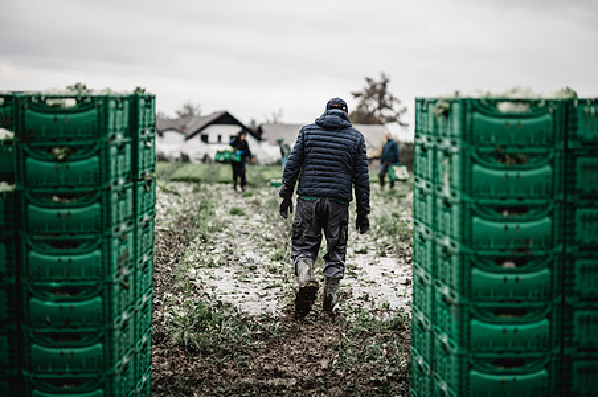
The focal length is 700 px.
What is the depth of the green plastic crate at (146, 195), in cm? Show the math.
Edge pixels: (143, 179), (143, 214)
Actual size ≈ 28.0 cm
Apparent size = 214 − 179 = 35 px
Distance from the camera = focal length × actual size / apparent size = 700 × 28.0 / 35 = 560.0 cm
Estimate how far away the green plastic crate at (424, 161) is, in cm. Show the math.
Edge pixels: (426, 135), (424, 180)
Actual size ≈ 34.7 cm
Apparent size = √((426 − 424)² + (180 − 135)²) = 45 px
Distance from the camera = focal length × actual size / apparent size = 700 × 34.7 / 45 = 539.8 cm
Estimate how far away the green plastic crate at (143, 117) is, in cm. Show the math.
Edge pixels: (143, 93), (143, 135)
Actual size ≈ 32.9 cm
Apparent size = 135 − 93 = 42 px
Distance from the camera = focal length × actual size / apparent size = 700 × 32.9 / 42 = 548.3 cm
